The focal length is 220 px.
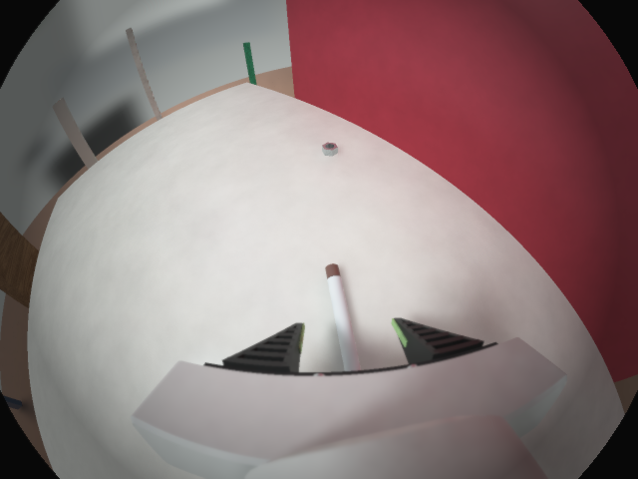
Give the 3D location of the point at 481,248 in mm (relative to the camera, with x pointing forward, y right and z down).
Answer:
(192, 176, 10)

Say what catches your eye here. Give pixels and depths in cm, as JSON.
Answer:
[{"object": "marker", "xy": [342, 318], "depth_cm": 15.2}, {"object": "nut", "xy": [329, 152], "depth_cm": 27.7}]

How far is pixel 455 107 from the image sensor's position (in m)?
0.316

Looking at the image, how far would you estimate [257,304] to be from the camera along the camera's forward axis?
171 millimetres

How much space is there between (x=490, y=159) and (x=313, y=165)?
1.139 ft

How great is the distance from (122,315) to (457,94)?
23.97 inches

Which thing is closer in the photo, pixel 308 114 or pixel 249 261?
pixel 249 261

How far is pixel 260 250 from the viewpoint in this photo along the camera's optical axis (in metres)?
0.200

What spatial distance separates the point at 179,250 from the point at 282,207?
0.123 meters

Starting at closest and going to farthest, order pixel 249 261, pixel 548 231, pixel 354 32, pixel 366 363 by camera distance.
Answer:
pixel 366 363 → pixel 249 261 → pixel 548 231 → pixel 354 32

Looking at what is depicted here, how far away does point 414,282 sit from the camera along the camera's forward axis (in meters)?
0.177

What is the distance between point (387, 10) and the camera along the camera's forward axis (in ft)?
0.863

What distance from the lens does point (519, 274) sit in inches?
6.69

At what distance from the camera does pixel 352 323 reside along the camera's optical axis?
0.160 metres

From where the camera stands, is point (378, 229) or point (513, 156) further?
point (513, 156)

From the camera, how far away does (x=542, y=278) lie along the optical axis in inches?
6.41

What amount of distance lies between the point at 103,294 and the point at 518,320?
1.521ft

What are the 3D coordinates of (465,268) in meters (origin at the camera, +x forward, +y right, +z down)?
(0.181, 0.143, 0.029)
